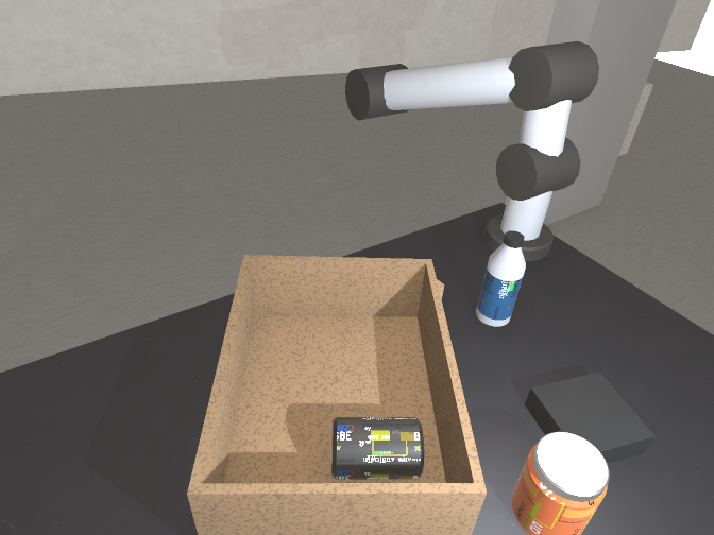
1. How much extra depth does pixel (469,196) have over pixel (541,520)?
1.933 metres
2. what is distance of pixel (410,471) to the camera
0.639 metres
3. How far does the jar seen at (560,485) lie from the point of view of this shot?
0.565 metres
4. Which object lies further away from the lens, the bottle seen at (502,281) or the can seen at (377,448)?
the bottle
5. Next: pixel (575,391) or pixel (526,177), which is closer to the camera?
pixel (575,391)
